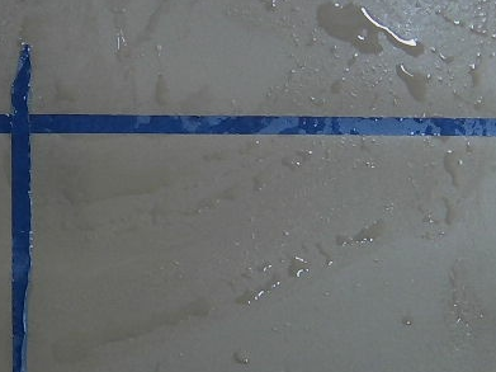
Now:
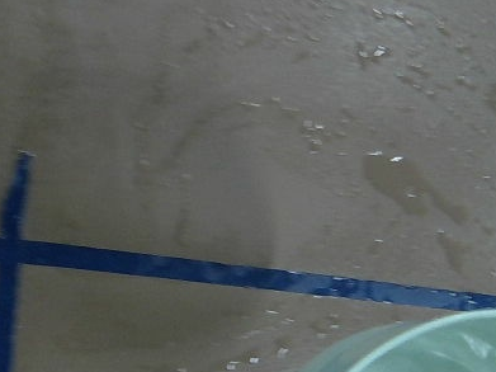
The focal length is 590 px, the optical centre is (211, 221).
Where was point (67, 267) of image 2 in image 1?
[70, 132]
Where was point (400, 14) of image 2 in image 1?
out of view
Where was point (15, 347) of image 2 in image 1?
[38, 200]
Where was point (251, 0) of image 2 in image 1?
out of view
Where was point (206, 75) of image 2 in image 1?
out of view
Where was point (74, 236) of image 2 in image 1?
[72, 106]
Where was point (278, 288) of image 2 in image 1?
[253, 133]
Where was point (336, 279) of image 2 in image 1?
[306, 119]
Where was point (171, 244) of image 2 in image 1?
[154, 104]
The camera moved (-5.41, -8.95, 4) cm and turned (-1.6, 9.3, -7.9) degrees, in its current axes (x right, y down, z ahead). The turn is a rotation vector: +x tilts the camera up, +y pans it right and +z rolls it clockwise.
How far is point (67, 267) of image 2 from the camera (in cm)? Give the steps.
Same point in image 1: (70, 132)
Lens distortion: small
Without the rotation = (70, 132) rotated by (1.6, -9.3, 7.9) degrees = (-21, 83)
Disparity in y = 83 − 267 = -184 px
Pixels from centre = 83 − 221 = -138 px
Depth = (focal length × move down − pixels from centre × move ahead) ÷ disparity = (590 × (-8.95) − (-138) × 4) ÷ (-184) = (-5280.5 − (-552)) ÷ (-184) = -4728.5 ÷ (-184) = 25.7 cm
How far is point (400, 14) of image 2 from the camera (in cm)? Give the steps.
Same point in image 1: out of view, so can't triangulate
Depth by eye ≈ 29.1 cm
